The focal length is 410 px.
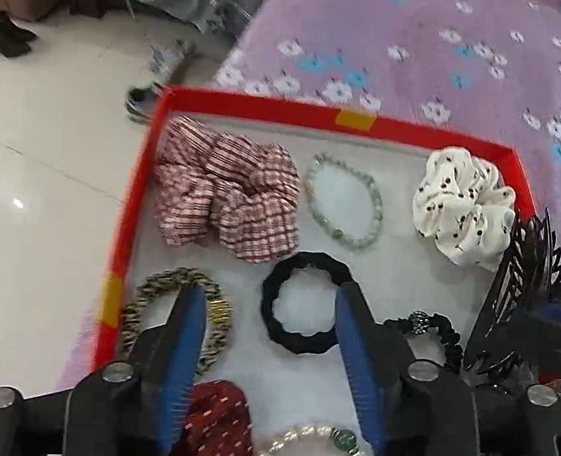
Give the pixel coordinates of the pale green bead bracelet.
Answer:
(344, 201)

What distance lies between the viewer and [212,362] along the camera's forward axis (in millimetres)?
196

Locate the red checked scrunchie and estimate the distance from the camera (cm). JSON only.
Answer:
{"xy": [229, 198], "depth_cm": 20.6}

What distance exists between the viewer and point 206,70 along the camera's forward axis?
1.332 m

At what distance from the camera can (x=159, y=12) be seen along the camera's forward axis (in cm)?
142.4

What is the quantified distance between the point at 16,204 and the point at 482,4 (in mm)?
1254

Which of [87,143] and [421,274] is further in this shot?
[87,143]

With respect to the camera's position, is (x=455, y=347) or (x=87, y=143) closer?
(x=455, y=347)

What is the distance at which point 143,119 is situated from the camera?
1187 millimetres

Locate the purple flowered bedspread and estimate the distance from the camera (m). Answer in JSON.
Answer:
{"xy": [506, 27], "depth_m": 0.417}

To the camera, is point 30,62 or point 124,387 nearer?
point 124,387

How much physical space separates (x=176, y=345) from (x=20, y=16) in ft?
6.308

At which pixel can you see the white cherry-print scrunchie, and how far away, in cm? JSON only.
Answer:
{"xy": [463, 204], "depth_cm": 22.4}

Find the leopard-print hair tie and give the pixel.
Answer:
(150, 297)

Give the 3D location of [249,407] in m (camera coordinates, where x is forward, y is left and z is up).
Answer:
(0.192, 0.015, -0.092)

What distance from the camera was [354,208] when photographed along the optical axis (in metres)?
0.254

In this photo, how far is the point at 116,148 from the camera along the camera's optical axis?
1162 millimetres

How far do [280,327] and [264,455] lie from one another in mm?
68

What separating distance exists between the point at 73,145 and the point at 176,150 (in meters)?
1.121

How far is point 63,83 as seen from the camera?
125.6 centimetres

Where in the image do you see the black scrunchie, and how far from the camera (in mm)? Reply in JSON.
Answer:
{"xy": [308, 300], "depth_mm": 223}

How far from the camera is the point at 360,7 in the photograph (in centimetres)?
37.4

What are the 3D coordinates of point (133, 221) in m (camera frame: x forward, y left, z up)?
(0.211, 0.080, 0.003)
